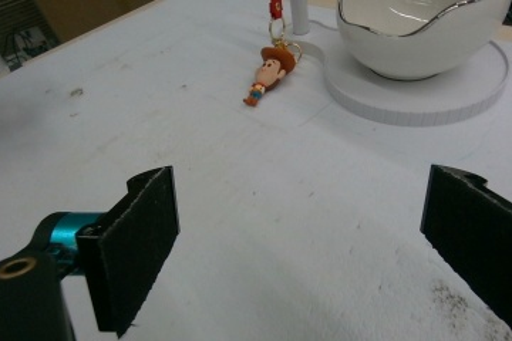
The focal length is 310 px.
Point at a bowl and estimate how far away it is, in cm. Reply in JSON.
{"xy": [410, 39], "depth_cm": 22.9}
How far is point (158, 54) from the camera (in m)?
0.440
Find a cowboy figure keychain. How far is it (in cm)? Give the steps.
Pixel: (279, 66)
Edges: (261, 52), (298, 62)
Apparent size = sqrt((298 - 261)^2 + (62 - 52)^2) = 38 px
Actual size: about 4.1 cm
Depth = focal length * actual size / apparent size = 310 * 4.1 / 38 = 33.4 cm
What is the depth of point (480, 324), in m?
0.159
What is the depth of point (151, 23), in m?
0.530
